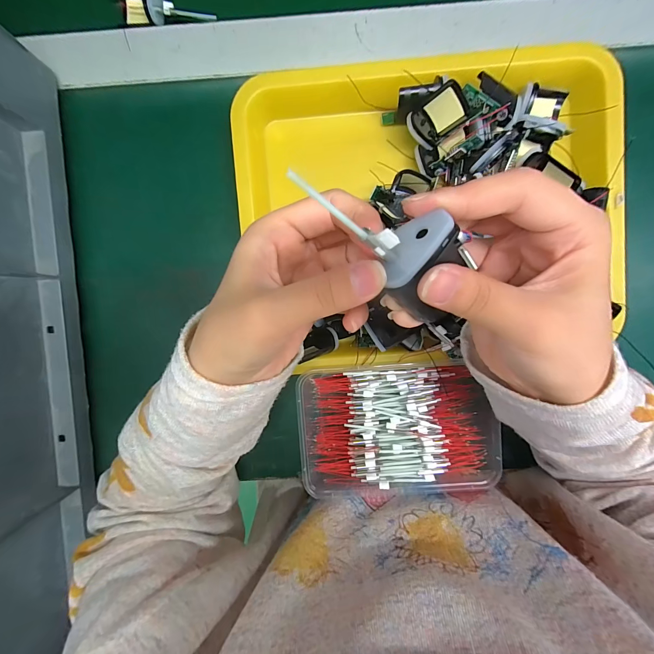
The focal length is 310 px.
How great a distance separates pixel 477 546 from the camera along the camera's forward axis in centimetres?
21.4

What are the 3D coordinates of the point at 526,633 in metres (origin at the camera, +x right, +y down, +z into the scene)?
(0.100, 0.154, 0.157)

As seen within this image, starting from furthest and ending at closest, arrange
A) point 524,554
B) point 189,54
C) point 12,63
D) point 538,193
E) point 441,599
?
1. point 189,54
2. point 12,63
3. point 524,554
4. point 441,599
5. point 538,193

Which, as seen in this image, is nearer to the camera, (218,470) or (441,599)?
(441,599)

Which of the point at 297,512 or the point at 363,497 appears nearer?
the point at 363,497

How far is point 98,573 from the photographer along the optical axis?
0.677 ft

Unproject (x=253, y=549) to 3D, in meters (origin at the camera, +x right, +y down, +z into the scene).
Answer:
(-0.056, 0.170, 0.239)

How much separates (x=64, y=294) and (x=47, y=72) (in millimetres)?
201

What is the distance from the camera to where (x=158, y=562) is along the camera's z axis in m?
0.205

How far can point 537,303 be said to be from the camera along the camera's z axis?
0.121 metres

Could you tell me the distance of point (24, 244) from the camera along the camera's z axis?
0.272m

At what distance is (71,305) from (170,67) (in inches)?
9.65

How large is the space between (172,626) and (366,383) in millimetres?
195

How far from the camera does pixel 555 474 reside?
25.5 cm

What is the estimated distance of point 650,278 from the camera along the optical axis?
337 mm

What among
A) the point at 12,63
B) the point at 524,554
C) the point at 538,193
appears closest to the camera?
the point at 538,193

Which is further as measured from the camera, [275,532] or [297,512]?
[297,512]

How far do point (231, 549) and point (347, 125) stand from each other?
1.303ft

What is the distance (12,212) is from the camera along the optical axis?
264mm

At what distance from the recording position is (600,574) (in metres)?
0.196

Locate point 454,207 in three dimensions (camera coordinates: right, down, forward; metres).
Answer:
(0.047, -0.044, 0.116)

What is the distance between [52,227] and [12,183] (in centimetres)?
4.0

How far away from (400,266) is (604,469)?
0.683ft
